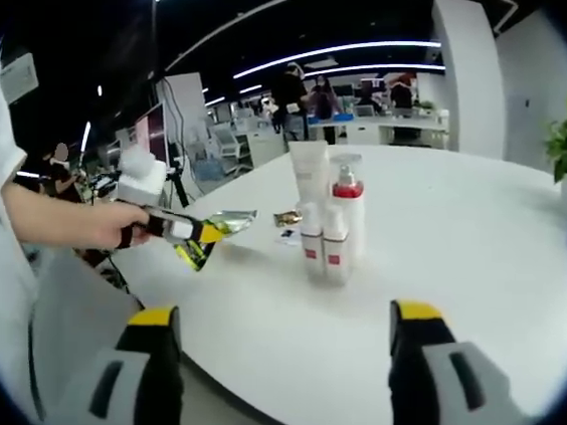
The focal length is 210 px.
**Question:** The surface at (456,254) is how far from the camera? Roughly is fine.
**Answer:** 10in

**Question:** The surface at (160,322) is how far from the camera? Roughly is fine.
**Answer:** 3in

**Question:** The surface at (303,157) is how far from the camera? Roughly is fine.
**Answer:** 11in

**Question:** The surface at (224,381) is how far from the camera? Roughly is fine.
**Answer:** 7in

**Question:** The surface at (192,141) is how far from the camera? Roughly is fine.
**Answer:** 160in

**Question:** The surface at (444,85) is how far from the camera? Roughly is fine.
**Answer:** 130in

